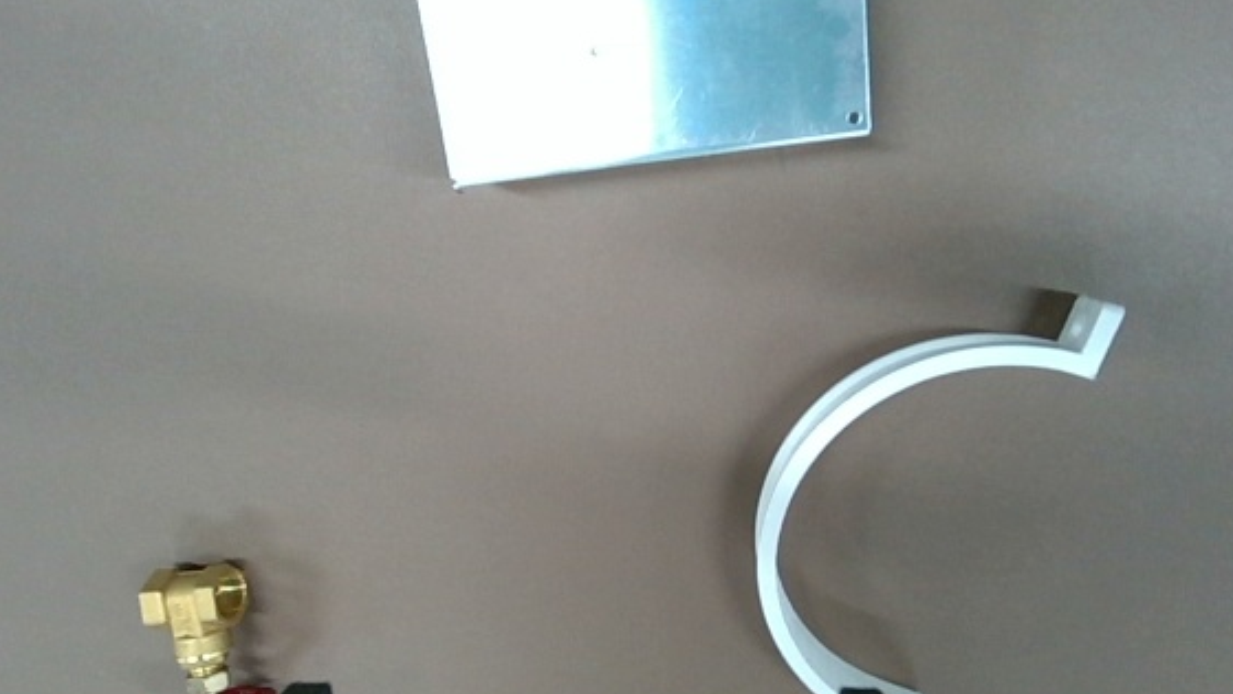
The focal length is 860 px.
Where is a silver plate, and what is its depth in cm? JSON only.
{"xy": [646, 16], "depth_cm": 24.9}
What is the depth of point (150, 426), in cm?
34.6
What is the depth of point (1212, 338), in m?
0.300
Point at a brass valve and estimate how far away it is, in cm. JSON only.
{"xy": [194, 642], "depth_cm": 35.2}
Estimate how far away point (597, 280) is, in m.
0.312
